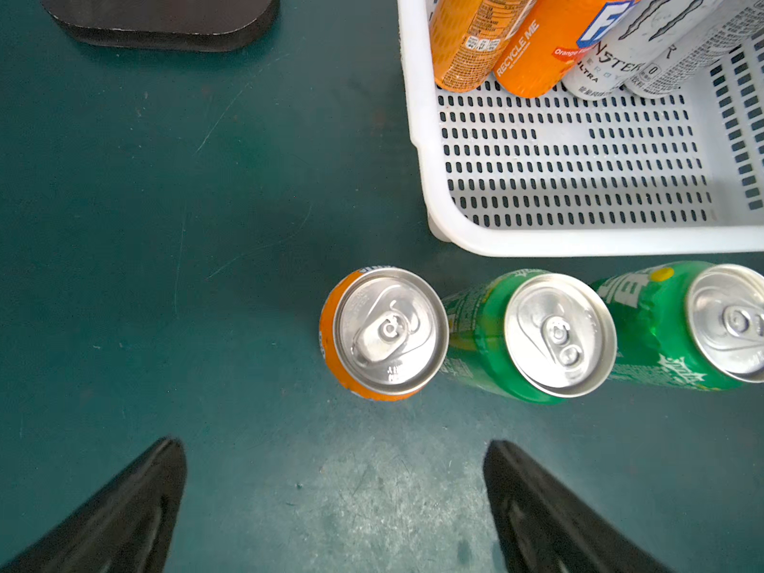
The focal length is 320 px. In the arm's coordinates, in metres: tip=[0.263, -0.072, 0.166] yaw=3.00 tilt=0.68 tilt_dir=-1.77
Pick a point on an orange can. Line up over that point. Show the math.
Orange can: pixel (384, 331)
Where the gripper would land: (326, 393)
Error right in the image ≈ 0.024 m
Error up in the image ≈ 0.037 m
Image right, in the arm's axes = (cos(yaw), sin(yaw)) = (cos(3.00), sin(3.00)) = (-0.990, 0.141)
Image up, in the arm's axes = (-sin(yaw), cos(yaw)) = (-0.141, -0.990)
Move = error right * image right + error up * image up = 0.024 * (-0.990, 0.141) + 0.037 * (-0.141, -0.990) = (-0.029, -0.033) m
New position = tip + move = (0.263, -0.072) + (-0.029, -0.033) = (0.234, -0.105) m
Length of the move = sqrt((-0.029)^2 + (-0.033)^2) = 0.044 m
Already lined up (within 0.02 m)? 0.044 >= 0.02, so no
